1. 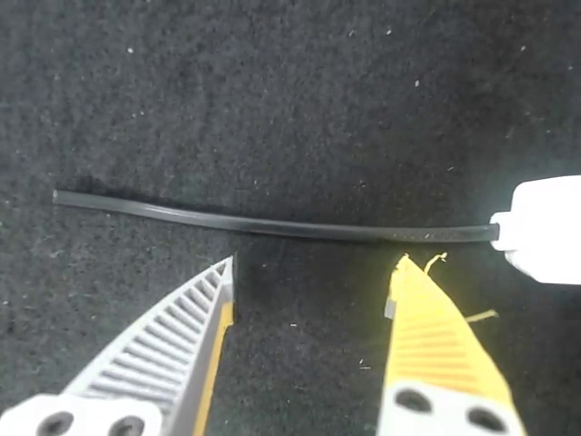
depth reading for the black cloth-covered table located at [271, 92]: 12 cm
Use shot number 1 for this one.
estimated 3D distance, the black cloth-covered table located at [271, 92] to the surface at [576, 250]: 10 cm
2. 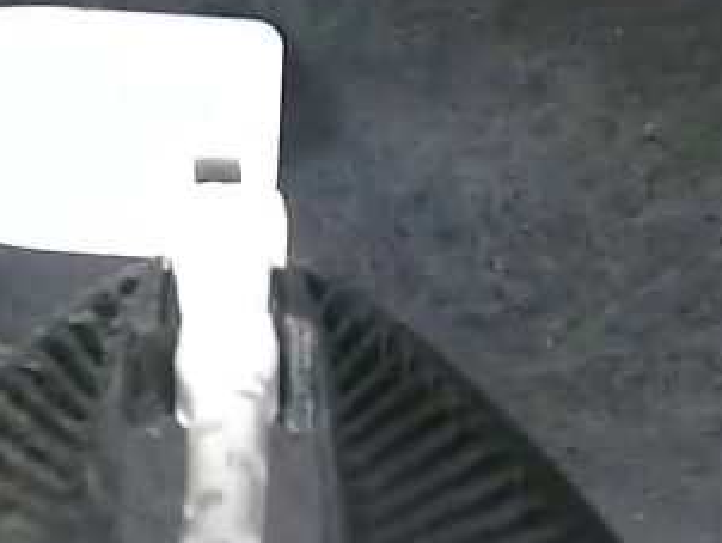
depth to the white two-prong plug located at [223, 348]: 12 cm
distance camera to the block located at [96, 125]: 13 cm
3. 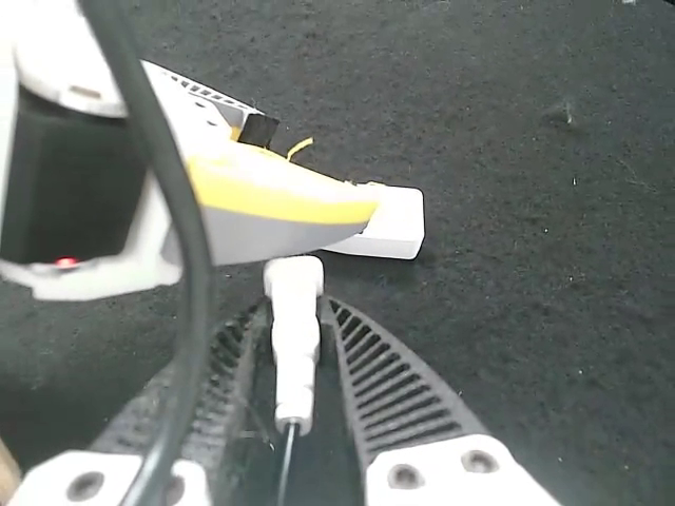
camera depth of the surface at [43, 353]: 20 cm
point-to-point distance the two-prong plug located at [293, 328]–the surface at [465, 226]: 15 cm
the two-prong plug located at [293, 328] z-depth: 12 cm
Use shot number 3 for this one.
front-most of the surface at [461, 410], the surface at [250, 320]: the surface at [461, 410]
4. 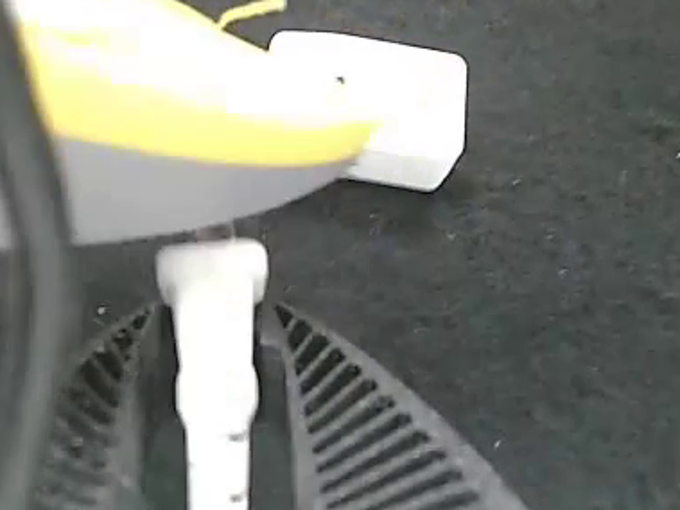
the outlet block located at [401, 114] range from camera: 19 cm
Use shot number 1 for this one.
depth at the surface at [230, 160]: 13 cm
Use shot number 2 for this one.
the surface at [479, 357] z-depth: 20 cm
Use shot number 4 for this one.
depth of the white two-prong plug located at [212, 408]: 12 cm
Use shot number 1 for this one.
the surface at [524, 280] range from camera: 14 cm
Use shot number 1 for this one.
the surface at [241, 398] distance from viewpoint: 14 cm
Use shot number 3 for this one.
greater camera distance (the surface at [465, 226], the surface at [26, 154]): the surface at [465, 226]
